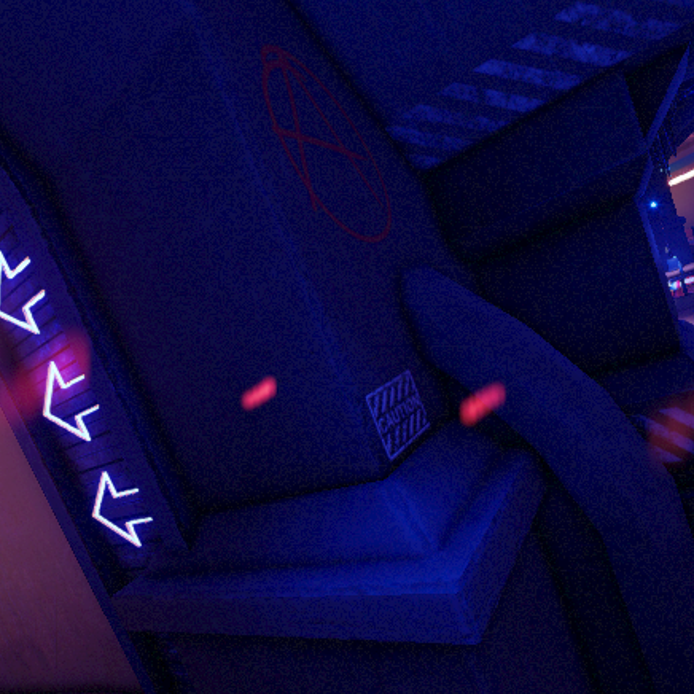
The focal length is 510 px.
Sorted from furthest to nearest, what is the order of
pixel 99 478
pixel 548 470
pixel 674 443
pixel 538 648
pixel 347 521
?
pixel 99 478 > pixel 674 443 > pixel 548 470 > pixel 538 648 > pixel 347 521

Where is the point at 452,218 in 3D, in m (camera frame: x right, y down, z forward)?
(1.36, -1.60, 6.71)

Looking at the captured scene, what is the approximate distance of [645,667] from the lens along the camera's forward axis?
198 inches

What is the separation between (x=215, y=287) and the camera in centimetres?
460

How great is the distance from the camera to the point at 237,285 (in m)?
4.46

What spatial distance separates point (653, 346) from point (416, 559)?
441 cm

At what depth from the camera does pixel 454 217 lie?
669 cm

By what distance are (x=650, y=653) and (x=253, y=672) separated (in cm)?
402

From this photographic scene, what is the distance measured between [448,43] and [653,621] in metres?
6.05

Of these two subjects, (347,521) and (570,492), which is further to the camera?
(570,492)

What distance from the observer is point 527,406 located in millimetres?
4843

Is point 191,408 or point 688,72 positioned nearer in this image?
point 191,408

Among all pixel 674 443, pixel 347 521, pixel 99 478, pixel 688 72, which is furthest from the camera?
pixel 688 72

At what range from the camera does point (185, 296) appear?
483cm

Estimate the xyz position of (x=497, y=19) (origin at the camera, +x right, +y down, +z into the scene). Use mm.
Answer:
(1446, -3089, 5204)

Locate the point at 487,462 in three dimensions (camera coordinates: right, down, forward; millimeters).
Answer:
(1379, 1146, 4862)

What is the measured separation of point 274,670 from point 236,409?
2.68m

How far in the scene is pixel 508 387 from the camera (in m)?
4.90

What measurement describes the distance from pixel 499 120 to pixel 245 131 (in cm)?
325

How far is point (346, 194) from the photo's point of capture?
16.5 ft

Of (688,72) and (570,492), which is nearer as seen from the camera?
(570,492)

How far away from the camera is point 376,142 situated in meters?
5.93

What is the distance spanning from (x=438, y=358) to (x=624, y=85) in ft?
11.2
